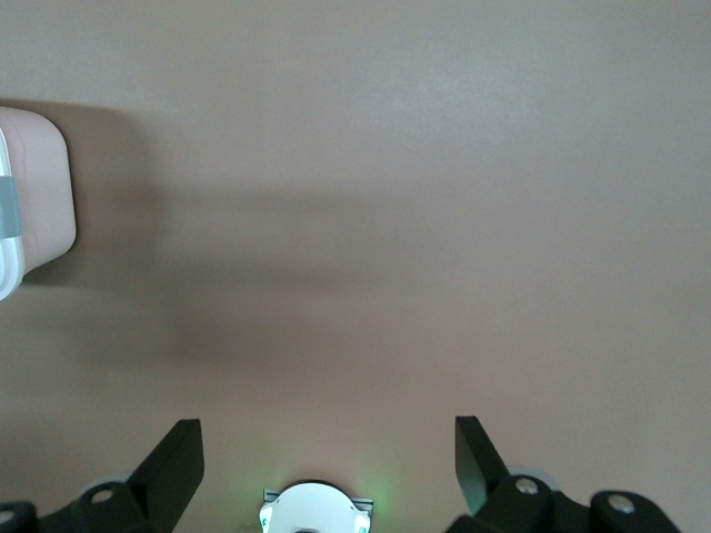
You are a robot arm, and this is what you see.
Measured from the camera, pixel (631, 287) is 58.8 centimeters away.
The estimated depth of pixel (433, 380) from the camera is 64.7 centimeters.
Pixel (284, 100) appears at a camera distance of 54.3 centimeters.
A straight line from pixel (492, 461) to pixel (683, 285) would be 62.1 centimeters long.
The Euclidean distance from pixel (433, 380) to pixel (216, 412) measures 34.9 centimeters.
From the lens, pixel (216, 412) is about 68.6 centimeters away.
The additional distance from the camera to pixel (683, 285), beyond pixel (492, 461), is 46.6 centimeters.
